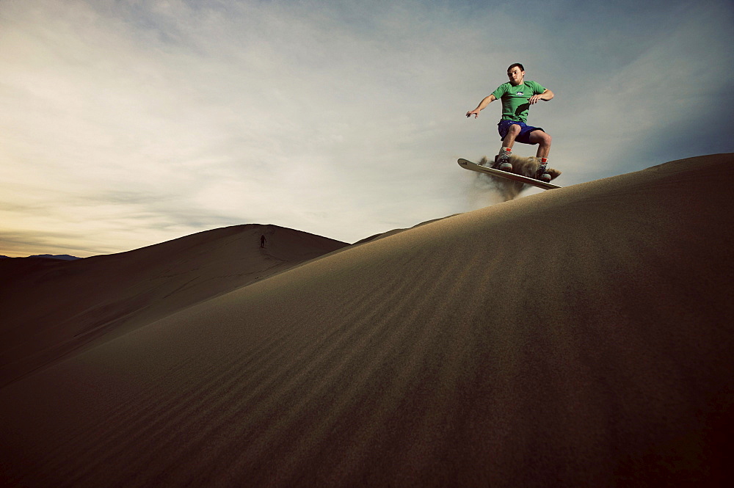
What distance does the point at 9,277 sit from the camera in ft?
67.3

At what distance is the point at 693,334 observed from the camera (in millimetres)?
1213

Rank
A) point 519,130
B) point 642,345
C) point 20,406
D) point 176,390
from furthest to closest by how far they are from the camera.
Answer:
point 519,130 > point 20,406 > point 176,390 > point 642,345

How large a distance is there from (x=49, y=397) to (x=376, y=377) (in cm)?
325

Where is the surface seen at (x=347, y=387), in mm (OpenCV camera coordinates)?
(-95, 699, 1667)

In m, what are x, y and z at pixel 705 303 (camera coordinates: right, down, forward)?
(1.30, 0.23, 1.32)

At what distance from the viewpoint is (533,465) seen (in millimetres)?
1024

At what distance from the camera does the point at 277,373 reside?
2.05m

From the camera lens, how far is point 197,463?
1504mm

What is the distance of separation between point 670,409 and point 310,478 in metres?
1.19

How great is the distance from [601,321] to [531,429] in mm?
616

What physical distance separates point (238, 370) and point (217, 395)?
0.25 metres

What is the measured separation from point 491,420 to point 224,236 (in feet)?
80.7

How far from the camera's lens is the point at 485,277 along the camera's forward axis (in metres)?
2.17

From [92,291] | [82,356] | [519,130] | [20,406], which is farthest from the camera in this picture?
[92,291]

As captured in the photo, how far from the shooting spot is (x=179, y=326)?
404cm

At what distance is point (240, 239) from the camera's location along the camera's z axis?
20.5 m

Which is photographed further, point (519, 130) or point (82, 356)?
point (519, 130)

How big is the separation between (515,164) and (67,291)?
21.4 metres

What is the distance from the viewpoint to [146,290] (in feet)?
44.1

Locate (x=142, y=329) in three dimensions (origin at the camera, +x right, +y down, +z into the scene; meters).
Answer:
(-3.18, 1.21, 4.85)

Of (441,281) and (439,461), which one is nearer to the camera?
(439,461)
